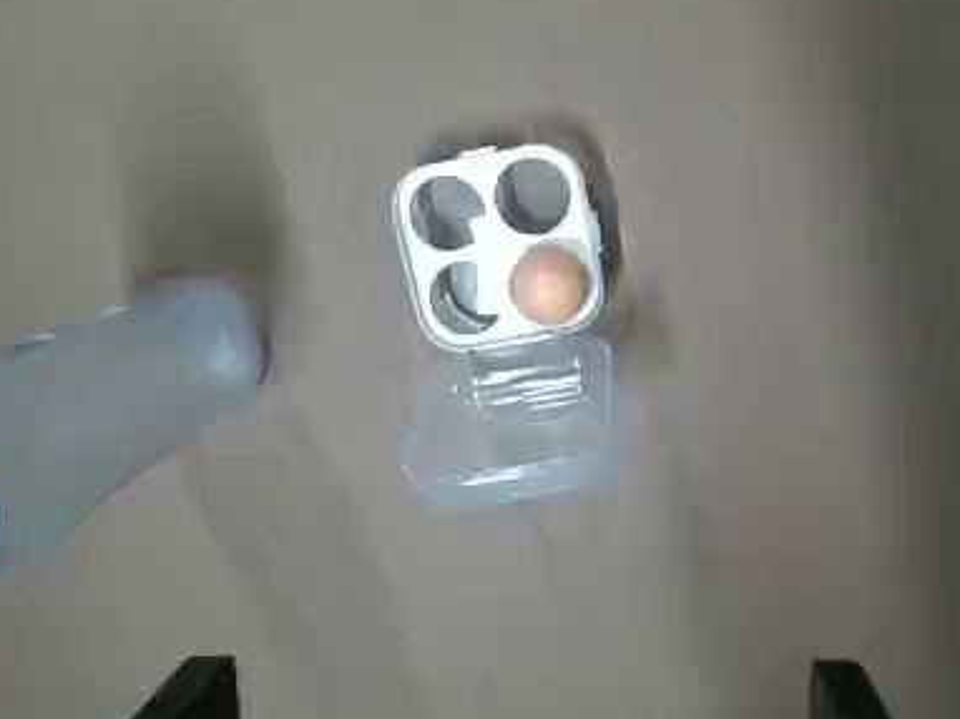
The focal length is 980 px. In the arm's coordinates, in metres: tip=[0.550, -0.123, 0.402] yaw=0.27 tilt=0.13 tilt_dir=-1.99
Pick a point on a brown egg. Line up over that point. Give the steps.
Brown egg: at (546, 280)
Where the gripper would land: (640, 284)
Gap right in the picture ≈ -0.045 m
Gap up in the picture ≈ 0.010 m
Picture right, in the arm's axes = (cos(yaw), sin(yaw)) = (cos(0.27), sin(0.27)) = (0.964, 0.267)
Picture up, in the arm's axes = (-sin(yaw), cos(yaw)) = (-0.267, 0.964)
Move = gap right × picture right + gap up × picture up = -0.045 × (0.964, 0.267) + 0.010 × (-0.267, 0.964) = (-0.046, -0.002) m
Target = tip + move = (0.550, -0.123) + (-0.046, -0.002) = (0.504, -0.125) m
Distance to move = √((-0.046)² + (-0.002)²) = 0.046 m
Lined up already (within 0.02 m)? 0.046 ≥ 0.02, so no
